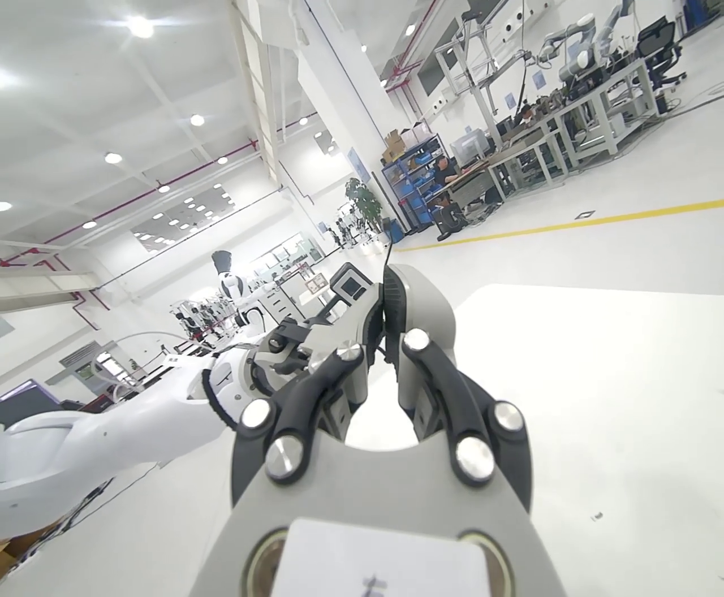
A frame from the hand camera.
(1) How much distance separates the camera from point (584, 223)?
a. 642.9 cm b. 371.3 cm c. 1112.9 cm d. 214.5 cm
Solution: d
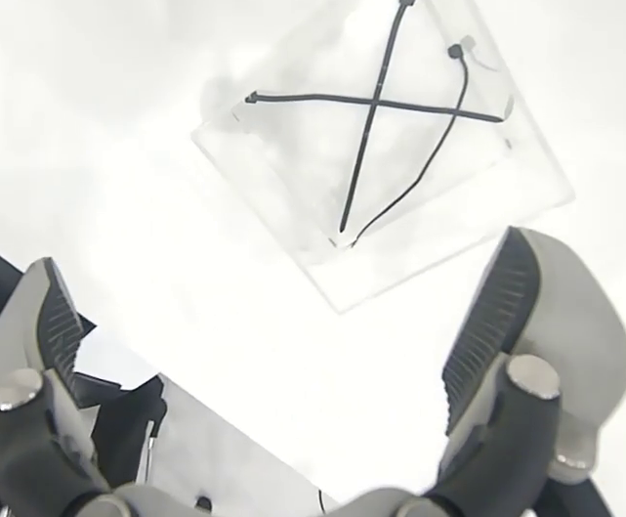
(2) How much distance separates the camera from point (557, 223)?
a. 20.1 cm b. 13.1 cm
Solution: a
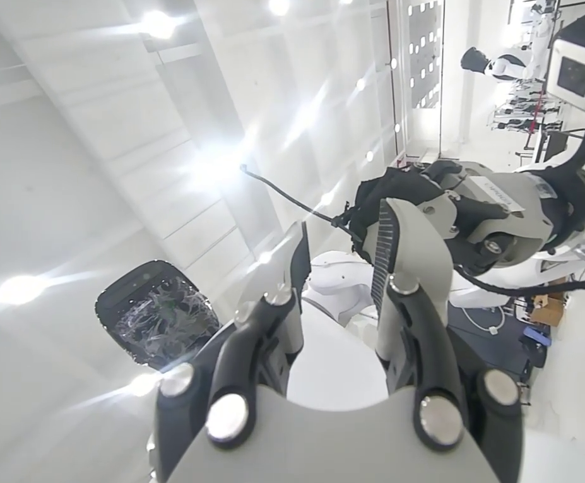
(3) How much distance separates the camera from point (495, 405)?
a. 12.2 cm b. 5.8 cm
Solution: b
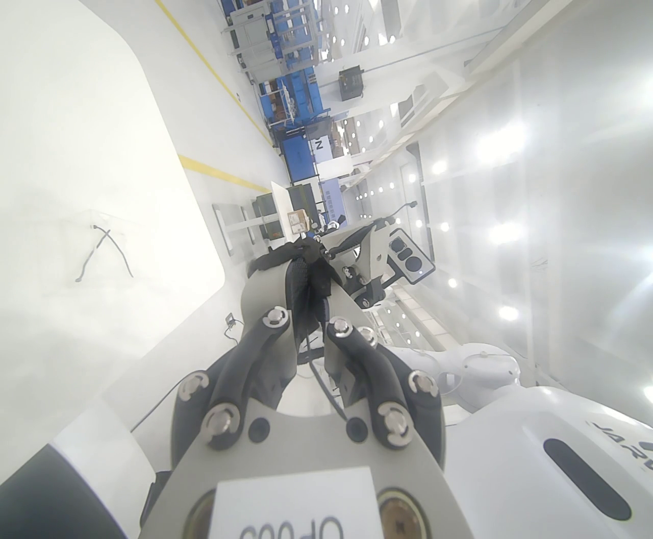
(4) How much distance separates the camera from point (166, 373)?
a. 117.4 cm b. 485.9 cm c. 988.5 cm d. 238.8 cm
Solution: a
